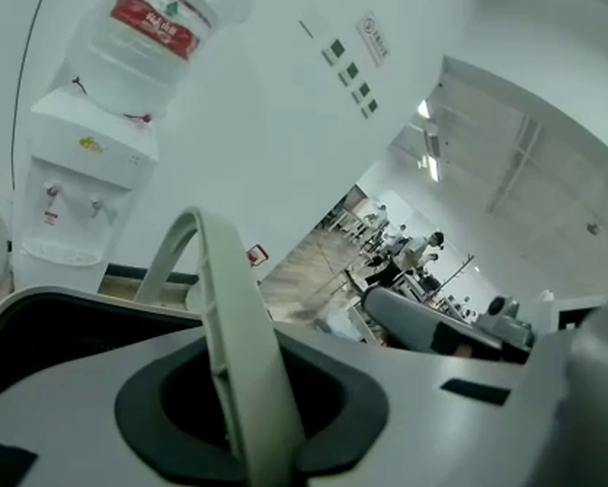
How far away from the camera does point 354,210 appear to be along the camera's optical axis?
4952 mm

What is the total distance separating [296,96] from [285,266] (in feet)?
6.24

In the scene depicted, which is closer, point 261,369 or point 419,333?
point 261,369

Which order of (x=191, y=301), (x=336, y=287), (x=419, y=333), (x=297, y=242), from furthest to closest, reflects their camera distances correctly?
1. (x=336, y=287)
2. (x=297, y=242)
3. (x=191, y=301)
4. (x=419, y=333)

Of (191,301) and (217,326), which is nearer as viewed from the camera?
(217,326)

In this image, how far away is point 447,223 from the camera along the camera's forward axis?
16.218 feet

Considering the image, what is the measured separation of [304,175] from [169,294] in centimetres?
97.7

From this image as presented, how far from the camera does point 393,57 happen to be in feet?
2.72

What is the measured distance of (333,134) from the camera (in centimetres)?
97.4

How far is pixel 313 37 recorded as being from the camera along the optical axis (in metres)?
0.58

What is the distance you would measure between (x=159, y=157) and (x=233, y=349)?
0.76 metres

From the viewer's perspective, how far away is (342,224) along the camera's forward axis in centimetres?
514.3

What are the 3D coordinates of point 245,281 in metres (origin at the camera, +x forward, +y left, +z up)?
(0.096, 0.026, -0.018)

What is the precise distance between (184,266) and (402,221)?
5.16 meters

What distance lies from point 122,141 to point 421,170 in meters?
5.75

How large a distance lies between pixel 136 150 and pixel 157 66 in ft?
0.59

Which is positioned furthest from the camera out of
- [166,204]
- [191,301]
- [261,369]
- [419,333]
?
[191,301]

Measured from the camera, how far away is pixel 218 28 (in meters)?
0.32

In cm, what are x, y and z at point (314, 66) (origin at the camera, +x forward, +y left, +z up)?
(66.9, -7.5, 64.0)

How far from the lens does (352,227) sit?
513.5 centimetres

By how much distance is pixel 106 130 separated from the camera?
10.82 inches

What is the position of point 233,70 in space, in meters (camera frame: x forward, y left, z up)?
(0.527, 0.188, 0.533)

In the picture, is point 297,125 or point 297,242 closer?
point 297,125
